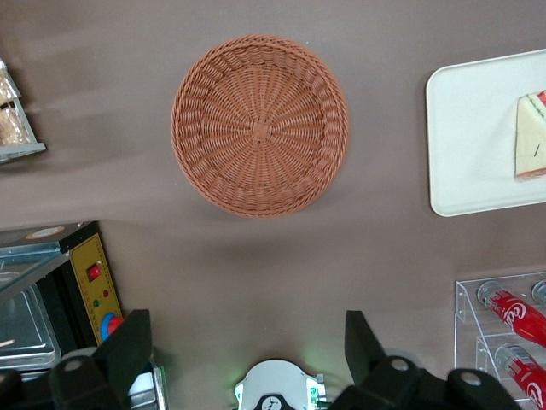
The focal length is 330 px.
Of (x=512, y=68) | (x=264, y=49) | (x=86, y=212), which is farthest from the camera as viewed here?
(x=86, y=212)

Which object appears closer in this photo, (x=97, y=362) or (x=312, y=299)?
(x=97, y=362)

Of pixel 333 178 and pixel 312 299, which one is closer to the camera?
pixel 333 178

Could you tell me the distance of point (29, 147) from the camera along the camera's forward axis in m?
0.57

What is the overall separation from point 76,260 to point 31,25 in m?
0.40

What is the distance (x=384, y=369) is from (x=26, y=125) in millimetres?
692

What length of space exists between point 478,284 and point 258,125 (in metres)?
0.54

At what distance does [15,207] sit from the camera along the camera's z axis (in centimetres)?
64.5

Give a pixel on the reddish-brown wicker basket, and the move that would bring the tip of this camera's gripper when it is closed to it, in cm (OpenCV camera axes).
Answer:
[260,125], offset (-1.4, -19.9, 41.3)

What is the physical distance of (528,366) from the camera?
54.3 centimetres

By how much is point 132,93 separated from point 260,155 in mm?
251

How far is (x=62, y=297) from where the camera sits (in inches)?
21.61

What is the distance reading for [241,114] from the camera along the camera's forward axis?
57.4 cm

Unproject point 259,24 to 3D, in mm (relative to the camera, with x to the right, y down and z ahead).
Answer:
(-26, -307, 547)

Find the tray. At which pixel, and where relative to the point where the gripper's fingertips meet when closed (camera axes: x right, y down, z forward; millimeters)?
[465, 128], offset (349, -196, 419)

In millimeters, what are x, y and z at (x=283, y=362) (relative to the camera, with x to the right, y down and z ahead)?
(18, 326, 703)

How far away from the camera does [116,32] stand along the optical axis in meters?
0.56

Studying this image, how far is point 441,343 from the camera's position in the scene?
706 mm

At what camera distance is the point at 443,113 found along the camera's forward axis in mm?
576
